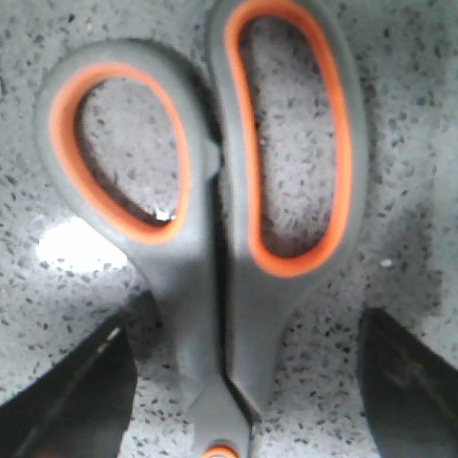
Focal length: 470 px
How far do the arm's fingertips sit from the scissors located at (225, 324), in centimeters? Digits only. 0.8
